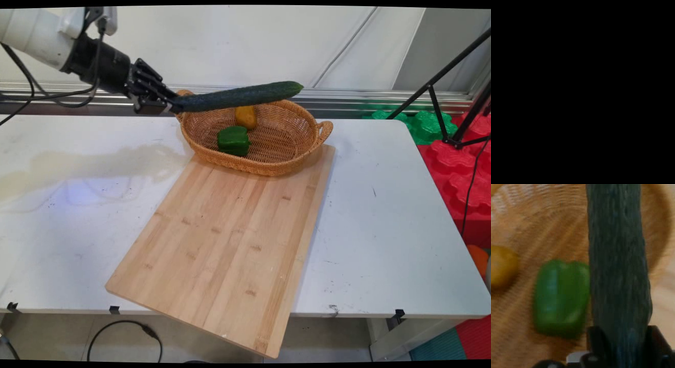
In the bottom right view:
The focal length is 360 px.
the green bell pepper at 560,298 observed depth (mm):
381
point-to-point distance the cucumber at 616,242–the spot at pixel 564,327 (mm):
219
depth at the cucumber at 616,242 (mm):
177
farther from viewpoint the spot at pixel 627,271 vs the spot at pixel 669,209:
spot at pixel 669,209
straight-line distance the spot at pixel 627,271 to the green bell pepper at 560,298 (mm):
214
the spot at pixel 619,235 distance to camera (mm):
177
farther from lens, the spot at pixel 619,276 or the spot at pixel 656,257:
spot at pixel 656,257
